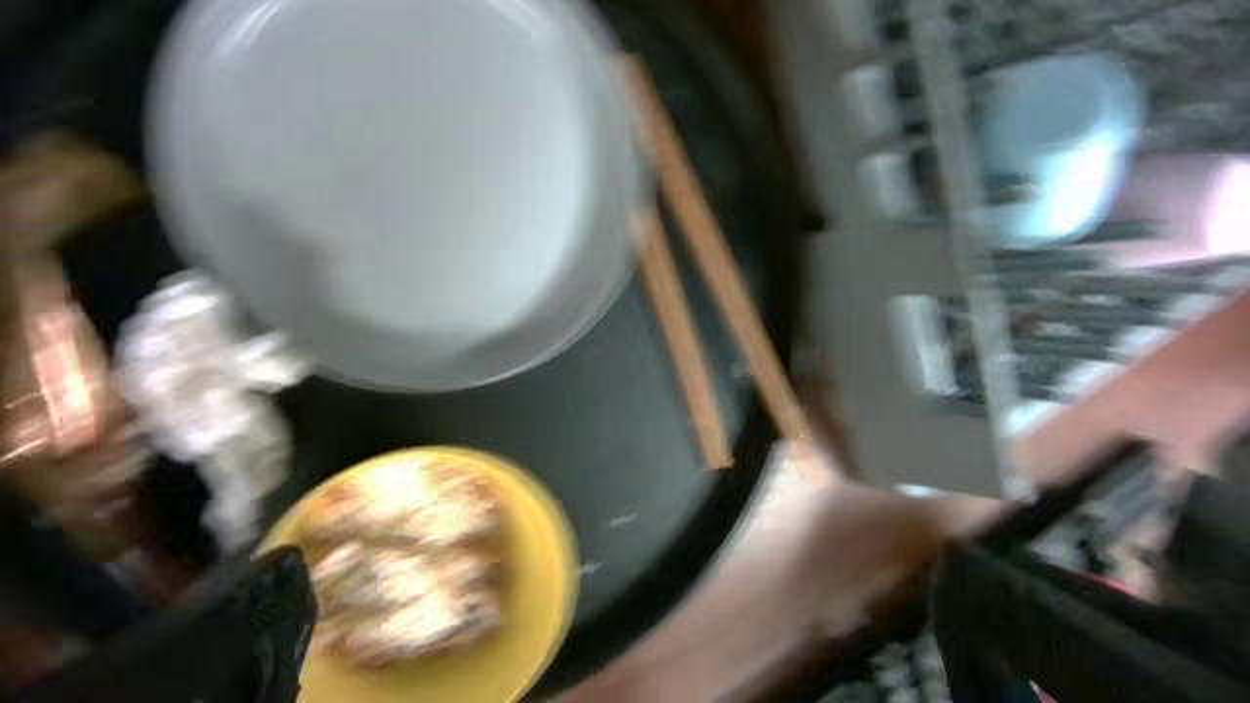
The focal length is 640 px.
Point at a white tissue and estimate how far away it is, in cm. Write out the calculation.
Pixel: (188, 370)
Edge pixels: (155, 292), (283, 484)
Size in the image = sqrt((283 - 155)**2 + (484 - 292)**2) = 231 px
Actual size ~ 8.4 cm
Depth = focal length * actual size / size in the image = 640 * 8.4 / 231 = 23.3 cm
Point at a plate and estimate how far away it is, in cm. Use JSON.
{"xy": [381, 188], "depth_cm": 26.9}
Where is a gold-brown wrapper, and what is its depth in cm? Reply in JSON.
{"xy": [57, 370], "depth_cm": 20.6}
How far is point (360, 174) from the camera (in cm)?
26.5
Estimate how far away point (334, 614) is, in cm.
25.7
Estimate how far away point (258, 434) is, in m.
0.237
